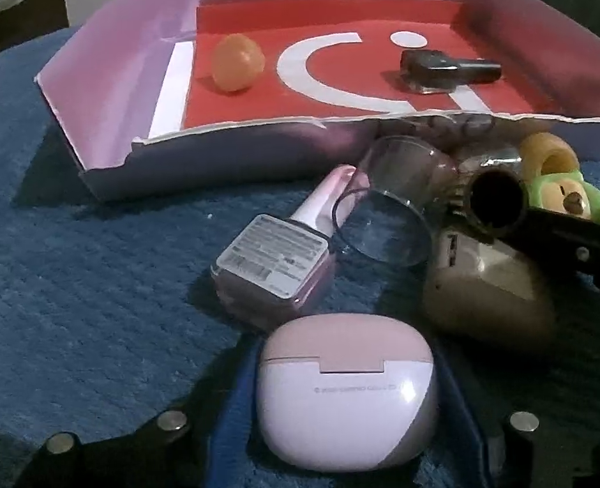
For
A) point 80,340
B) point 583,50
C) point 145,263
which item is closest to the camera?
point 80,340

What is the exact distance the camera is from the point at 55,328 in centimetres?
13.0

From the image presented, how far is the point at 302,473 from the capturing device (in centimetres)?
10.2

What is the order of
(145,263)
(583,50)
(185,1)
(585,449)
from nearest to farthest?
(585,449), (145,263), (583,50), (185,1)

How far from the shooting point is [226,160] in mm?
157

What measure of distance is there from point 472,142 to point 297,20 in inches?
8.75

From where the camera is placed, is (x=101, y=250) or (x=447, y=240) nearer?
(x=447, y=240)

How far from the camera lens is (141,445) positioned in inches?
2.79

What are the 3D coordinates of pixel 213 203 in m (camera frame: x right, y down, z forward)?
(-0.039, -0.018, 0.171)

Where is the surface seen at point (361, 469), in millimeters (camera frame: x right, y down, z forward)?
(15, 62, 94)

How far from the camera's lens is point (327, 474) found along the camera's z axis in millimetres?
101

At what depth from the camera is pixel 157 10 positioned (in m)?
0.285

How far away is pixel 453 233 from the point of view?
13.1cm

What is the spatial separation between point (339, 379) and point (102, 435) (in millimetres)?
81

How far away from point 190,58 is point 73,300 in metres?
0.215

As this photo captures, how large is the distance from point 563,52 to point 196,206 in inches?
11.02

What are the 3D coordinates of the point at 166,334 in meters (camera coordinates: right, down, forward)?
(-0.047, 0.031, 0.131)

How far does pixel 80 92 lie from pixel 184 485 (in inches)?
6.63

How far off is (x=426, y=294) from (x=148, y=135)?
6.71 inches

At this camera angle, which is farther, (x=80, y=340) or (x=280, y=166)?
(x=280, y=166)

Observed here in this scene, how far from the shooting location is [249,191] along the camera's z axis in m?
0.176

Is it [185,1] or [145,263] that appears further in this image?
[185,1]

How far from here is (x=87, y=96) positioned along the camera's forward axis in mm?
162
